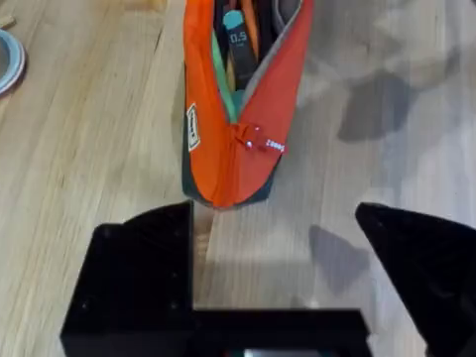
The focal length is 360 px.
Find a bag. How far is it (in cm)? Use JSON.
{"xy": [233, 148], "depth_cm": 24.7}
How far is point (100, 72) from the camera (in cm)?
37.2
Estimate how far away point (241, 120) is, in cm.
24.7
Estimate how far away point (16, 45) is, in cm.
37.1
